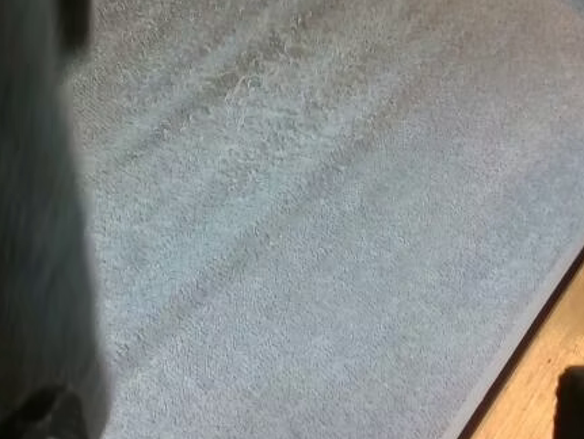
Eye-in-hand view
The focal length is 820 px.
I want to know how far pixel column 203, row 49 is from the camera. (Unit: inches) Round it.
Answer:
Estimated at 16 inches.
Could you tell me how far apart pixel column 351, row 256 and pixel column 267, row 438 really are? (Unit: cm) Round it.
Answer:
About 10 centimeters apart.
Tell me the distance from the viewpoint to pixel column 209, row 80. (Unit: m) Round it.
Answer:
Pixel column 209, row 80 sits about 0.41 meters away.
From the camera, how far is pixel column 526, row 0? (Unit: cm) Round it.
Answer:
Its depth is about 50 centimeters.
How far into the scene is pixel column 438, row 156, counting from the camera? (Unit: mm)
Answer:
438 millimeters or so.
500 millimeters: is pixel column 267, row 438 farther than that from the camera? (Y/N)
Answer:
N
